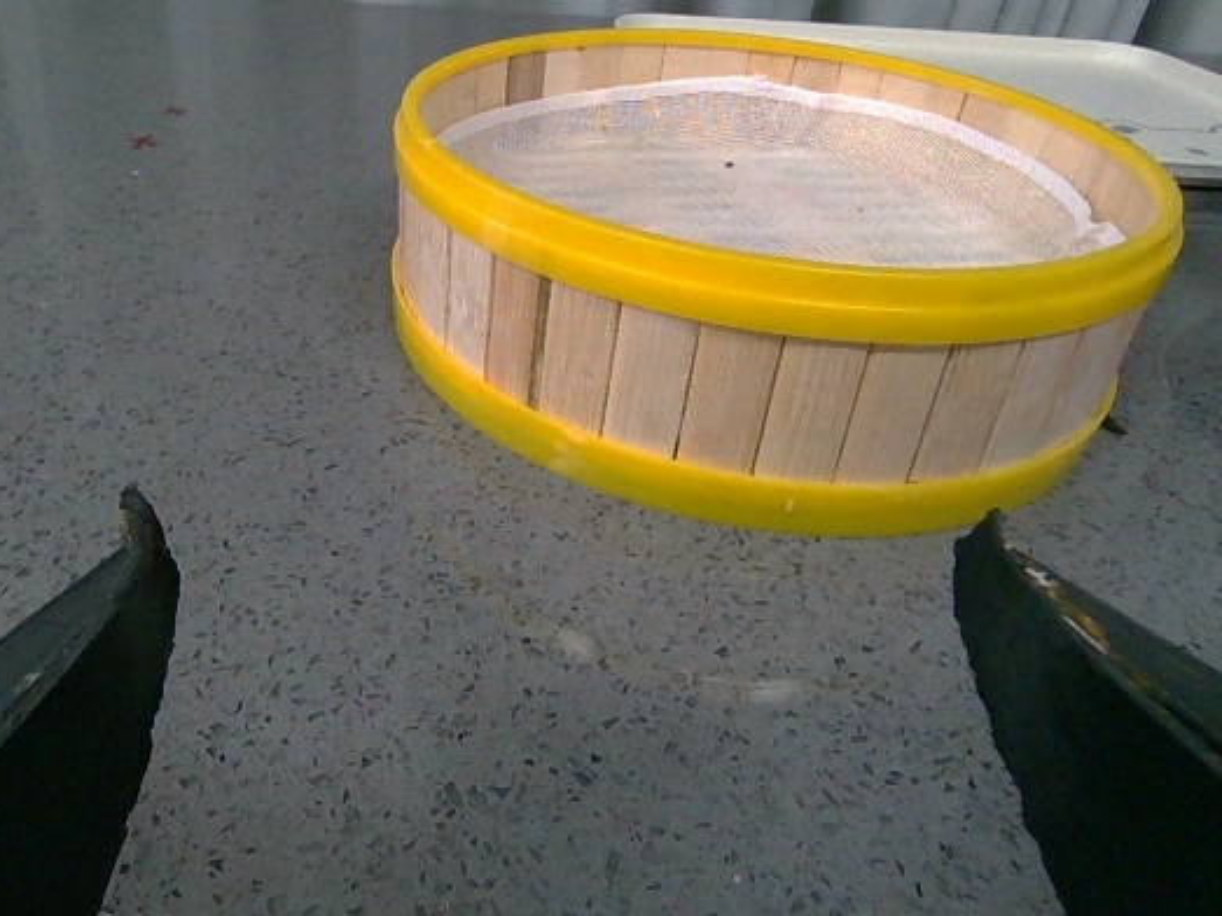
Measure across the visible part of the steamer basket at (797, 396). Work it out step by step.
Physical size ≈ 18.2 cm
Edge pixels: (400, 213), (1126, 349)
Size in the image = √((1126 - 400)² + (349 - 213)²) = 739 px
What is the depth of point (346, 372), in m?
0.267
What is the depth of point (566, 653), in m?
0.183
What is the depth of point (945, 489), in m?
0.212
